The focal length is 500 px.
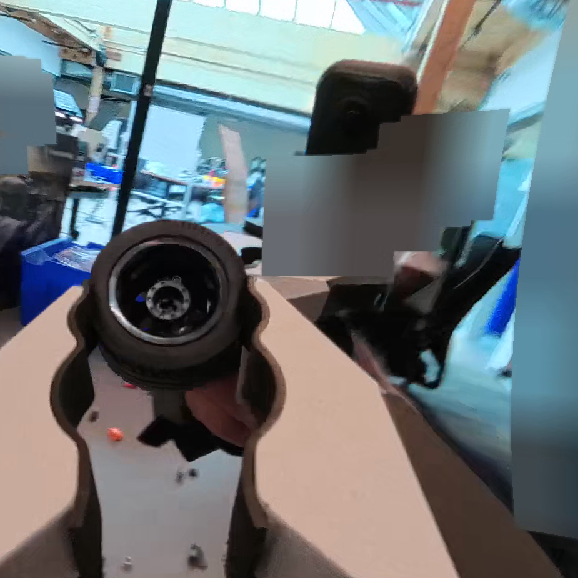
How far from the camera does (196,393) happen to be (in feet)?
0.80

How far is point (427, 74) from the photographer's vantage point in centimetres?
413.6

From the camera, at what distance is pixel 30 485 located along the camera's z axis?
0.07 meters

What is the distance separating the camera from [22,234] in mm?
659

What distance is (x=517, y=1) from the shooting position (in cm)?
425.0

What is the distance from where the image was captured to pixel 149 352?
11.9cm

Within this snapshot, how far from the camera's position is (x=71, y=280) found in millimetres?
616

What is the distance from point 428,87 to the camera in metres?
4.15

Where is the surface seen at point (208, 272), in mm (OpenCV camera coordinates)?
(-23, -4, 132)

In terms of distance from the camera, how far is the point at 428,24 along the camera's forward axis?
5.14m

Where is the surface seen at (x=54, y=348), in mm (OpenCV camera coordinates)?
(-49, 12, 95)
